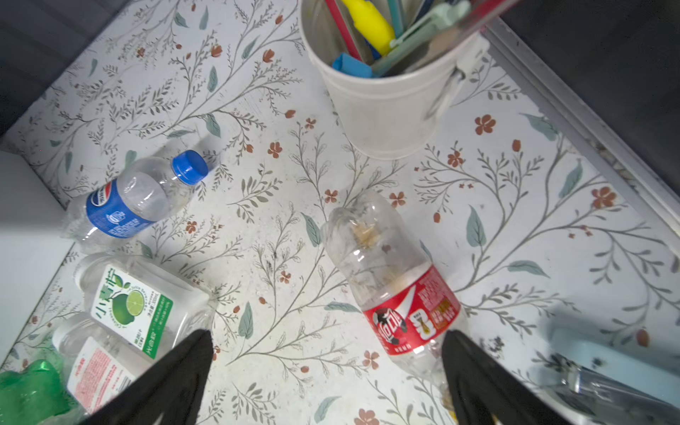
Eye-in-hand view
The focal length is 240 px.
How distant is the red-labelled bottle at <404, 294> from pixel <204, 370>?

11 centimetres.

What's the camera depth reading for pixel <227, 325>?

25 centimetres.

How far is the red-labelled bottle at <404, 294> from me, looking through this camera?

15 centimetres.

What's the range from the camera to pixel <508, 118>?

20 centimetres.

